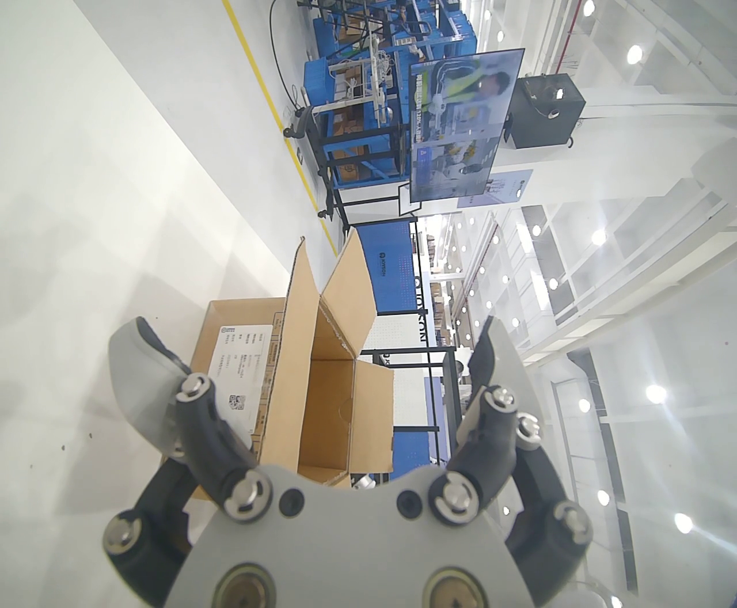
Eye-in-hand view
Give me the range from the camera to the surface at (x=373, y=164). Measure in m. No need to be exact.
3.06

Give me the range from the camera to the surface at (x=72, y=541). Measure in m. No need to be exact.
0.19

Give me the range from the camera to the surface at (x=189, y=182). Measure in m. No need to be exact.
0.36

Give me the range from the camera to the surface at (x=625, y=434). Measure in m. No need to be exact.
4.07

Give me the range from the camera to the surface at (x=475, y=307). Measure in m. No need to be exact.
6.09

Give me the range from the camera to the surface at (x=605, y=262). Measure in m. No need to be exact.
4.00

